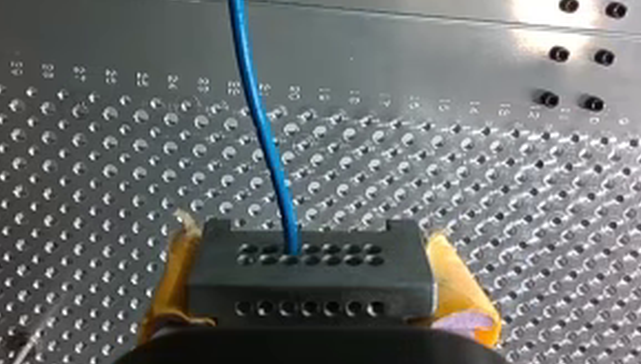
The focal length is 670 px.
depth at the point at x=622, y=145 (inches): 18.0
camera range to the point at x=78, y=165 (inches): 17.7
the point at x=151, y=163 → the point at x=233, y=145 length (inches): 2.3
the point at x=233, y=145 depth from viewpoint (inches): 17.6
